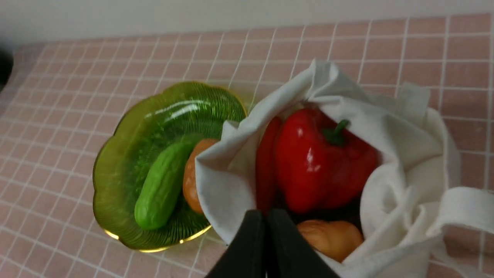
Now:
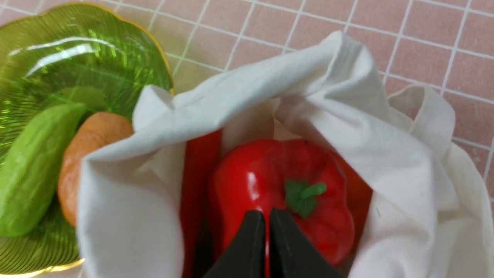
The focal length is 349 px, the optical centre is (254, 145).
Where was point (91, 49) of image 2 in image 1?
[191, 108]
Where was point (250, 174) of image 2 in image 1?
[299, 130]
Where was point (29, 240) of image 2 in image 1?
[162, 234]
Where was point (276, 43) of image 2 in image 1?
hidden
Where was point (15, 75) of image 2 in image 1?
[144, 133]
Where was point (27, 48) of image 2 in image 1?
[152, 115]
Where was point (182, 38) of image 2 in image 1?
[249, 92]
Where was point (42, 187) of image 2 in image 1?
[170, 194]
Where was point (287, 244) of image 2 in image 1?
on the gripper
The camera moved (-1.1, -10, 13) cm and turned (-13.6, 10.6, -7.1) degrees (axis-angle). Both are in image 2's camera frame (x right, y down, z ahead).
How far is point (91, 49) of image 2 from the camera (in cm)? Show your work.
Match in image 1: (191, 108)
Lens distortion: small
Without the rotation = (191, 108) rotated by (13.6, -10.6, 7.1) degrees = (126, 3)
Parallax in y = 3 - 49 = -46 px
Pixels from centre = 3 - 145 = -142 px
Depth = (focal length * move down - pixels from centre * move ahead) / parallax = (349 * (-10) - (-142) * 13) / (-46) = (-3490 - (-1846)) / (-46) = -1644 / (-46) = 35.7 cm
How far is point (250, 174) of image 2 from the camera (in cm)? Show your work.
Match in image 1: (299, 130)
Lens distortion: small
Without the rotation = (299, 130) rotated by (13.6, -10.6, 7.1) degrees = (241, 47)
Parallax in y = 47 - 174 = -127 px
Pixels from centre = 47 - 145 = -98 px
Depth = (focal length * move down - pixels from centre * move ahead) / parallax = (349 * (-10) - (-98) * 13) / (-127) = (-3490 - (-1274)) / (-127) = -2216 / (-127) = 17.4 cm
